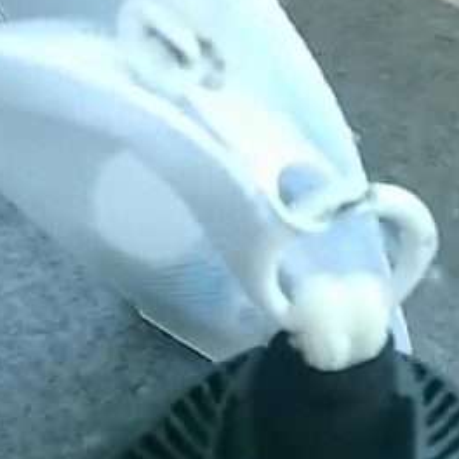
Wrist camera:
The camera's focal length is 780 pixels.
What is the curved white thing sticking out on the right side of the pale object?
A handle-like loop
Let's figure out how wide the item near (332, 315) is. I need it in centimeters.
About 1.5cm.
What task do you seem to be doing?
I seem to be grasping or handling a white and pale blue object.
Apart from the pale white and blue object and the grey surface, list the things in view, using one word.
Gripper
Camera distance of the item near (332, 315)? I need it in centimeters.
About 11.1cm.
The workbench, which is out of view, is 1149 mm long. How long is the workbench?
The workbench is 1149 mm long.
